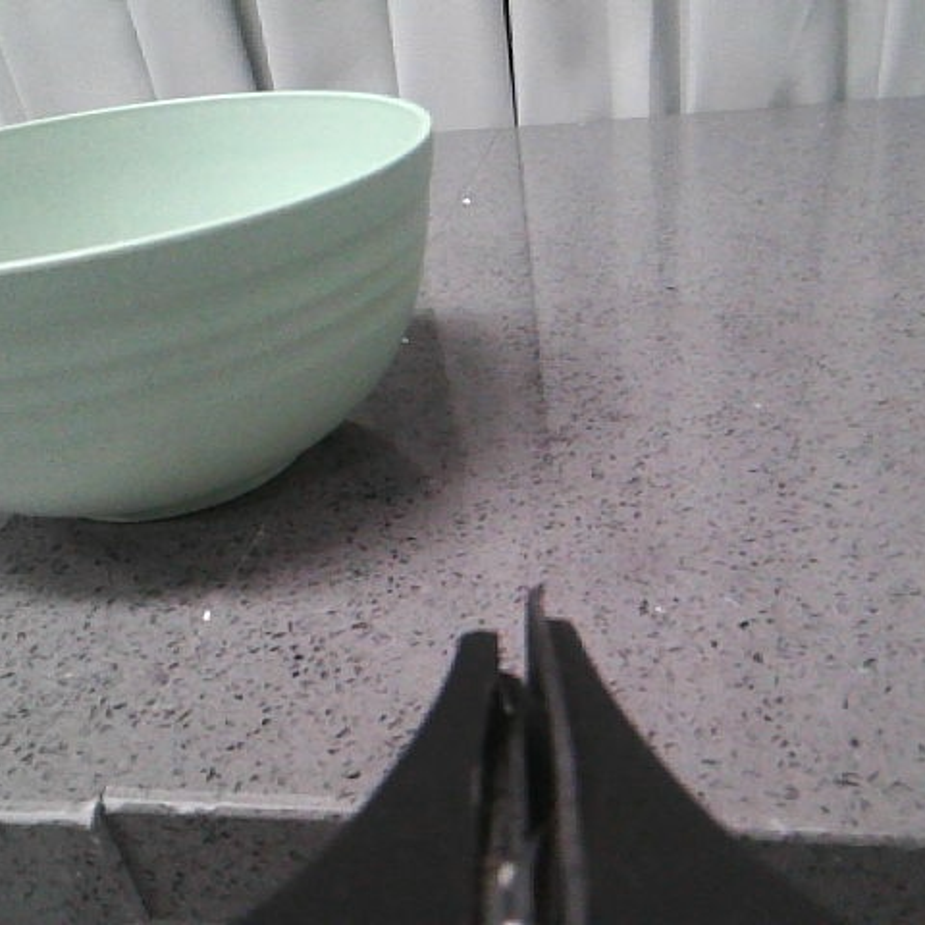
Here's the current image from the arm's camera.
Fingers up or down in cam image for the bowl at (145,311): up
lateral correction for the bowl (cm; positive means right): -8
the bowl distance from lens (cm): 21
